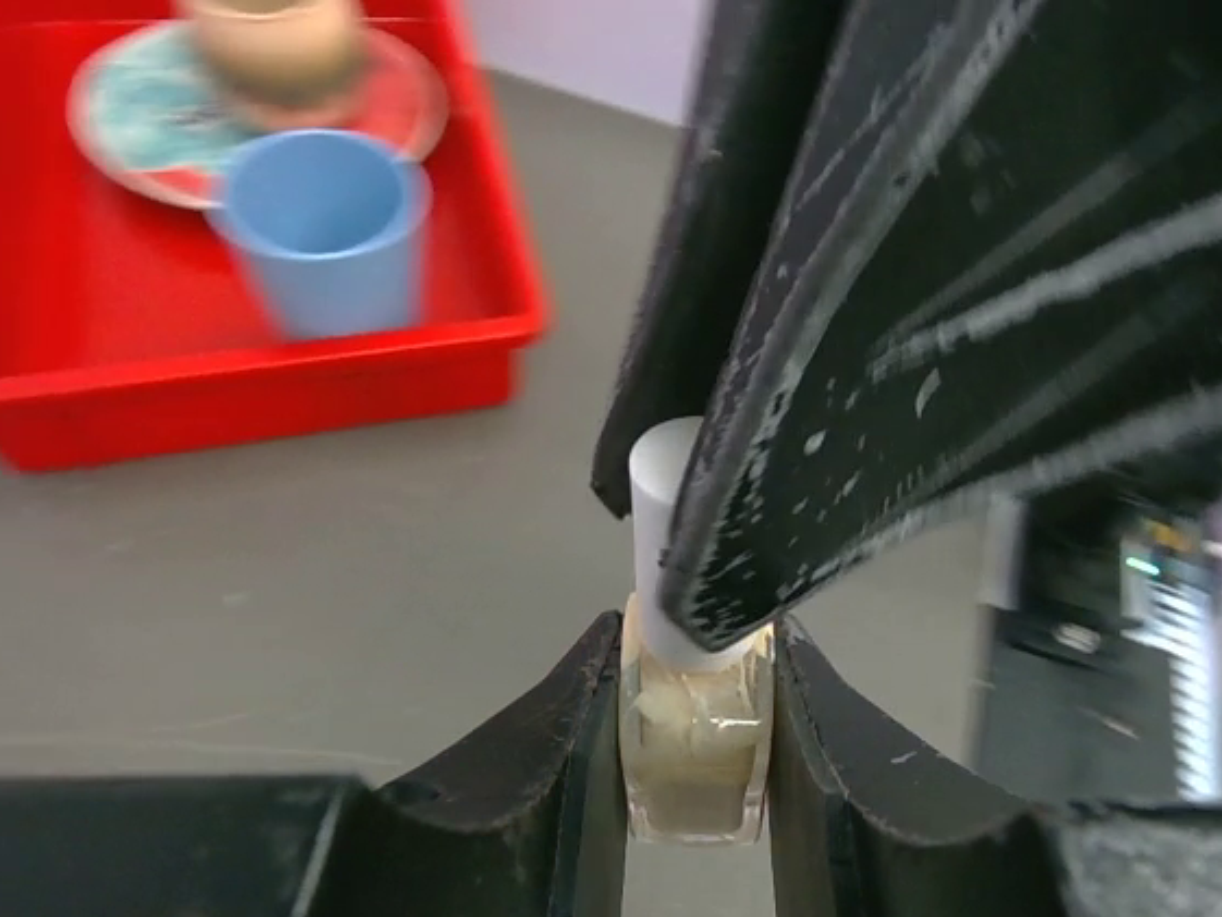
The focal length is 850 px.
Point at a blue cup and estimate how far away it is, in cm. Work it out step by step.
Position in the image: (321, 212)
Endpoints: (313, 131), (330, 335)
Apparent size = sqrt((330 - 313)^2 + (335 - 131)^2) = 205 px
Actual size ≈ 9.8 cm
Depth = focal length * actual size / apparent size = 850 * 9.8 / 205 = 40.6 cm
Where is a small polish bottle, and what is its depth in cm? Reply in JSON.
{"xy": [693, 706], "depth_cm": 10.9}
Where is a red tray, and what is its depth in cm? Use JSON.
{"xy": [181, 336], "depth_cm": 49.2}
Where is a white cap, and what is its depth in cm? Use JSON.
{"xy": [661, 456], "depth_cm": 9.5}
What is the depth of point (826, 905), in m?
0.07
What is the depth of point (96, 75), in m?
0.55
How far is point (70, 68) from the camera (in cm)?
59.6
